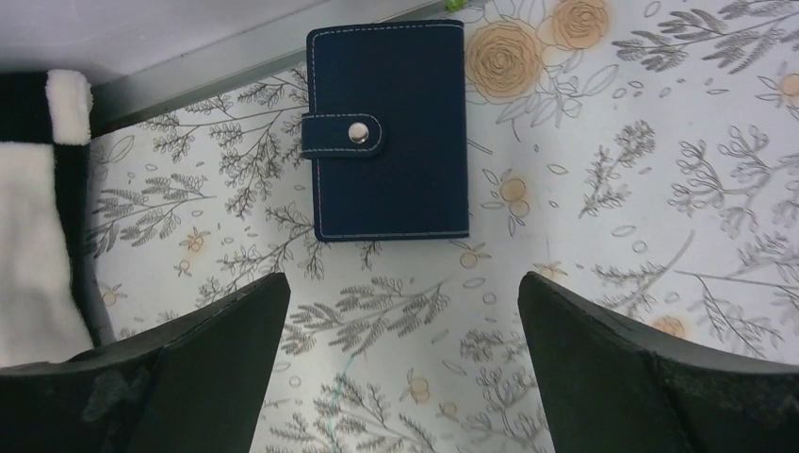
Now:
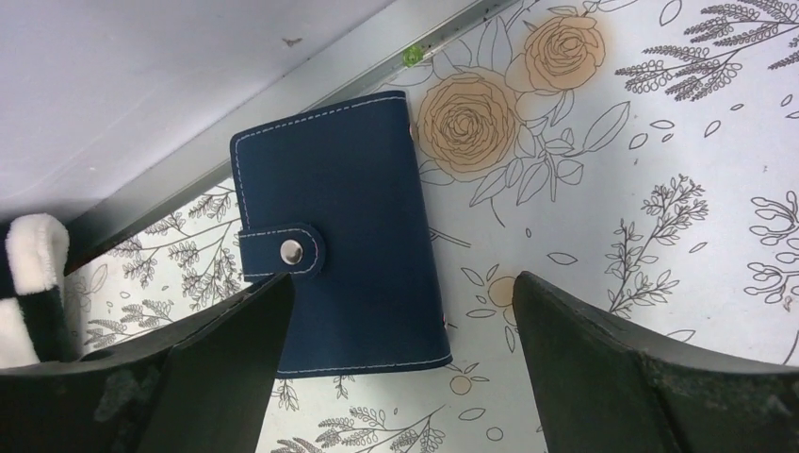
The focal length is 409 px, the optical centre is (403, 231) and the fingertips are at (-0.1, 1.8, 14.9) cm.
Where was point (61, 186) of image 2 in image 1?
[104, 48]
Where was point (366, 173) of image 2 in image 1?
[428, 80]
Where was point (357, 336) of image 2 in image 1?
[399, 208]
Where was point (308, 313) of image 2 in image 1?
[360, 186]
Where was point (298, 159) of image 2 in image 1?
[371, 59]
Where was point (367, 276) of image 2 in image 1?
[417, 161]
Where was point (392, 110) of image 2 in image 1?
[455, 36]
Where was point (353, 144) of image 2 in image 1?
[421, 56]
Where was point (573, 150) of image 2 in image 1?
[576, 92]
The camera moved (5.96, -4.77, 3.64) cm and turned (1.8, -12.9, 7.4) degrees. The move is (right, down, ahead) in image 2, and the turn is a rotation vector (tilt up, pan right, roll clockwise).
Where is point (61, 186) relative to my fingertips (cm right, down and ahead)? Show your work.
In image 1: (104, 48)
Lens distortion: small
Corrected for the turn = (104, 48) rotated by (-1.8, 12.9, -7.4) degrees = (213, 114)
Disparity in x = 213 - 61 = 152 px
Pixels from centre = 213 - 403 = -190 px
Depth = (focal length × move right - pixels from centre × move ahead) / disparity = (409 × 5.96 - (-190) × 3.64) / 152 = (2437.64 - (-691.6)) / 152 = 3129.24 / 152 = 20.6 cm
Right of the camera ≈ -17.5 cm
Down from the camera ≈ -2.3 cm
From the fingertips = (right, down, depth) - fingertips = (-17.5, -2.3, 20.6) - (-0.1, 1.8, 14.9) = (-17.4, -4.1, 5.7) cm
Between the fingers? no
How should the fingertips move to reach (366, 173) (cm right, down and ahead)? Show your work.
In image 1: (428, 80)
Lens distortion: small
Corrected for the turn = (428, 80) rotated by (-1.8, 12.9, -7.4) degrees = (503, 81)
Disparity in x = 503 - 366 = 137 px
Pixels from centre = 503 - 403 = 100 px
Depth = (focal length × move right - pixels from centre × move ahead) / disparity = (409 × 5.96 - 100 × 3.64) / 137 = (2437.64 - 364) / 137 = 2073.64 / 137 = 15.1 cm
Right of the camera = (x - centre x) × depth / focal length = (366 - 403) × 15.1 / 409 = -1.4 cm
Down from the camera = (y - centre y) × depth / focal length = (173 - 231) × 15.1 / 409 = -2.1 cm
From the fingertips = (right, down, depth) - fingertips = (-1.4, -2.1, 15.1) - (-0.1, 1.8, 14.9) = (-1.3, -3.9, 0.2) cm
Between the fingers? no
